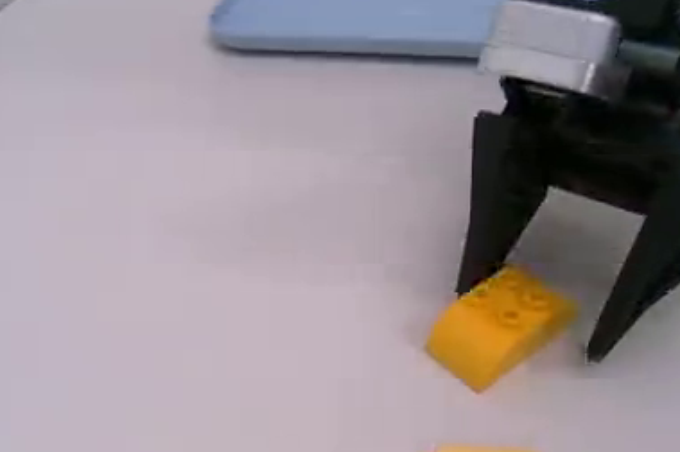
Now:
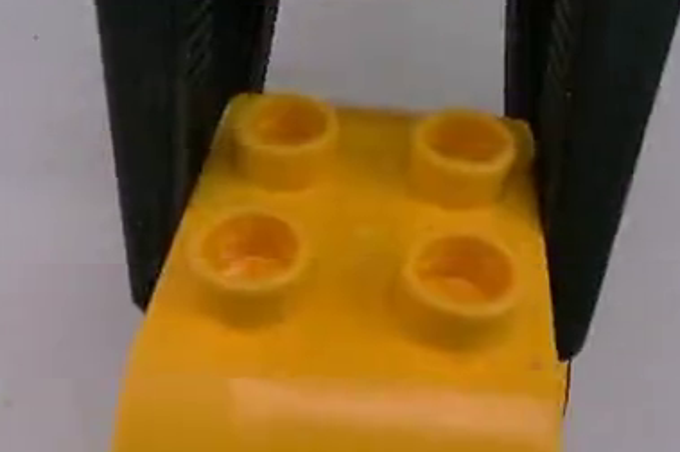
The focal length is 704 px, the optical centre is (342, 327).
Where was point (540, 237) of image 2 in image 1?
moved
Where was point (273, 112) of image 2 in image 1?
moved
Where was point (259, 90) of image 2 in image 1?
moved
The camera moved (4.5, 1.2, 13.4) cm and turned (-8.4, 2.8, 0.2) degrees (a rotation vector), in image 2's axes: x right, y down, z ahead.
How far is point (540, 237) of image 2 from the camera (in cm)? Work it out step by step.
Match in image 1: it moved, so can't triangulate
Depth by eye ≈ 5.9 cm
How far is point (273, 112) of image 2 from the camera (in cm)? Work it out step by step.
Match in image 1: it moved, so can't triangulate
Depth by eye ≈ 6.7 cm
